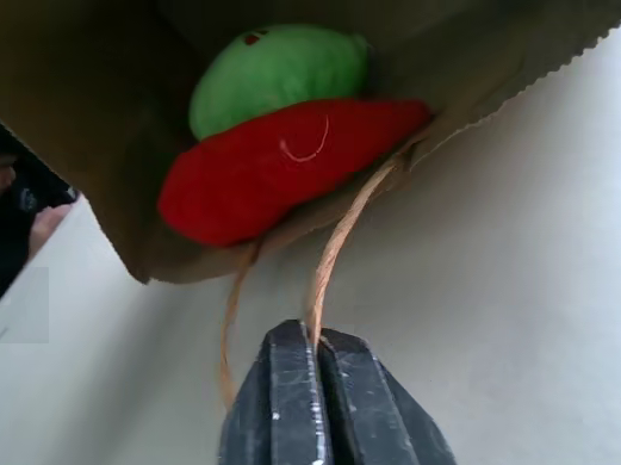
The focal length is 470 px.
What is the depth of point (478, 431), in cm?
11.5
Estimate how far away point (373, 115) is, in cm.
14.1
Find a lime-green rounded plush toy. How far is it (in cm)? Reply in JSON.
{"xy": [273, 68], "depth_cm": 17.7}
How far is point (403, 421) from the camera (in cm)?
6.4
